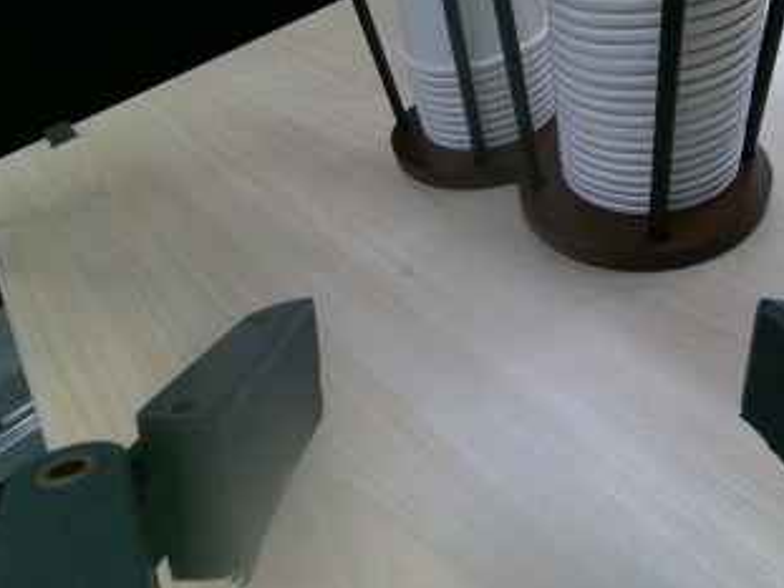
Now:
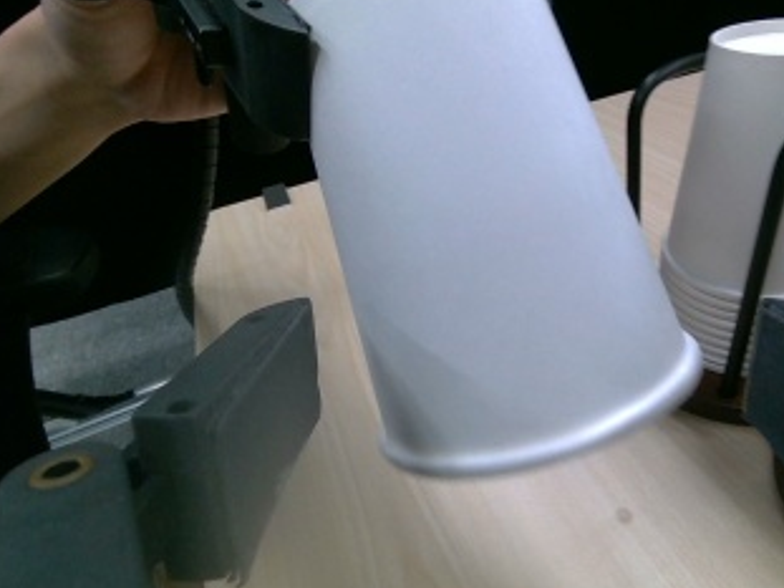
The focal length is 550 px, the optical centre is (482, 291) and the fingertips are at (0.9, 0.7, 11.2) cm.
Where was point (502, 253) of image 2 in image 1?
out of view
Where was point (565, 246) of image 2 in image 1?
out of view
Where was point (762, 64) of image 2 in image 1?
out of view
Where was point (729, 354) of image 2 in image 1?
[468, 130]
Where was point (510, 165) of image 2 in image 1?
out of view
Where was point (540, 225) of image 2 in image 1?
out of view
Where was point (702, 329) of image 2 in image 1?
[437, 111]
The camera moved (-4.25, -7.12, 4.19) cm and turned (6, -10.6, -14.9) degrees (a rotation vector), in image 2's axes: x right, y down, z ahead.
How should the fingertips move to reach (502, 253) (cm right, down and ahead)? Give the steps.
Same point in image 1: out of view, so can't triangulate
Depth: about 10.5 cm
Right of the camera = (x - centre x) * depth / focal length = (502 - 482) * 10.5 / 550 = 0.4 cm
Down from the camera = (y - centre y) * depth / focal length = (253 - 291) * 10.5 / 550 = -0.7 cm
Offset = (right, down, depth) - fingertips = (0.4, -0.7, 10.5) - (0.9, 0.7, 11.2) = (-0.5, -1.4, -0.7) cm
Between the fingers? maybe
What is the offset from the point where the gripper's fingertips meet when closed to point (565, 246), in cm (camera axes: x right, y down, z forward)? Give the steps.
Same point in image 1: out of view, so can't triangulate
Depth: about 10.7 cm
Right of the camera = (x - centre x) * depth / focal length = (565 - 482) * 10.7 / 550 = 1.6 cm
Down from the camera = (y - centre y) * depth / focal length = (246 - 291) * 10.7 / 550 = -0.9 cm
Offset = (right, down, depth) - fingertips = (1.6, -0.9, 10.7) - (0.9, 0.7, 11.2) = (0.7, -1.6, -0.5) cm
Between the fingers? maybe
